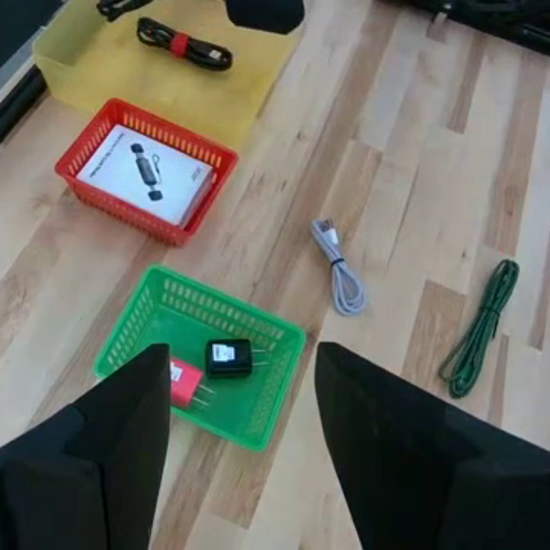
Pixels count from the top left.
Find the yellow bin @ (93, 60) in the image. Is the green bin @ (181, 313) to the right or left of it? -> right
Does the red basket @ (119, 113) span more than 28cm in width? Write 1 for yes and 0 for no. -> 0
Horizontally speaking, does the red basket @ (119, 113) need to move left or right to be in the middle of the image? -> right
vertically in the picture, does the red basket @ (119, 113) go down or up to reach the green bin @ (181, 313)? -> down
